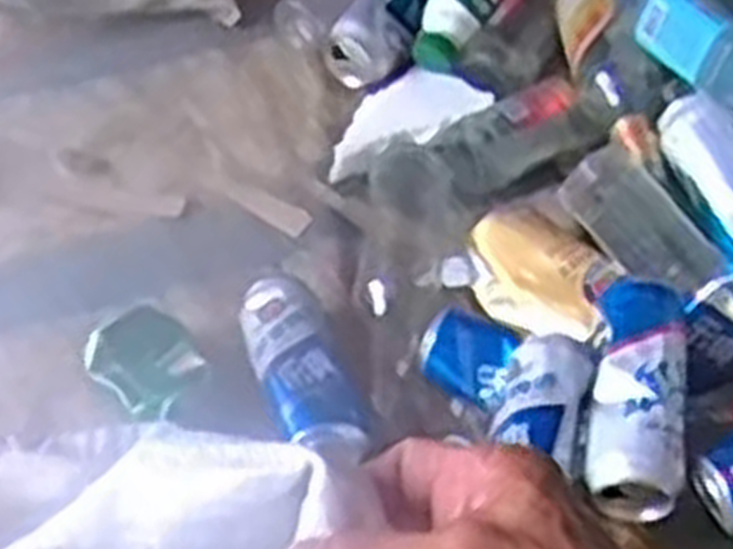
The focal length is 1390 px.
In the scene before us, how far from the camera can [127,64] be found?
4.542 feet

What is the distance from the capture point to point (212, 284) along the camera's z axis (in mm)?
1168

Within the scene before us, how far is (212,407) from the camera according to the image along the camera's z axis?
1.02m

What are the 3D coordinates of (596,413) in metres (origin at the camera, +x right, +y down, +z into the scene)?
(0.159, 0.096, 0.956)

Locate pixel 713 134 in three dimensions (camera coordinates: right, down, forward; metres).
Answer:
(0.272, -0.110, 1.101)

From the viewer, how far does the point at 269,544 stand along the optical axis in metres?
0.46

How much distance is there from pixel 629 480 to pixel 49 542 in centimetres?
52.4

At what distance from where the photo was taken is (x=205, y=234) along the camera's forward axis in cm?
121.3

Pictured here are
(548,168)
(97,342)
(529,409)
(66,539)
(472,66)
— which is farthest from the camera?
(472,66)

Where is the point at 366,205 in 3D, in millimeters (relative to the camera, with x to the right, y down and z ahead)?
(0, -59, 1202)

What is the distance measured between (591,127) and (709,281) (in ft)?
0.64

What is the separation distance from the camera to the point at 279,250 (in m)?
1.19

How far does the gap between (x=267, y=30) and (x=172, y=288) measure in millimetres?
332

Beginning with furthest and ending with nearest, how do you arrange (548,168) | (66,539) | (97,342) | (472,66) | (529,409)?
(472,66) > (548,168) > (97,342) > (529,409) > (66,539)

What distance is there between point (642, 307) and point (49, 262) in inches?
19.89

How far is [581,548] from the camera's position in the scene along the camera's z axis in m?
0.38

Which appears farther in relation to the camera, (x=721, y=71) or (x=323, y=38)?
(x=323, y=38)

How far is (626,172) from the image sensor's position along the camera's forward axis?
1137 millimetres

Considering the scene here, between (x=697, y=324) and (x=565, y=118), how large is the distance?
0.806 ft

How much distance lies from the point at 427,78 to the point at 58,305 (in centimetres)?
40.2

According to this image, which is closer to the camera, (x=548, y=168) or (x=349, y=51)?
(x=548, y=168)

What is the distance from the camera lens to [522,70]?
1.32 metres

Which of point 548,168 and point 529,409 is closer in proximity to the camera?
point 529,409
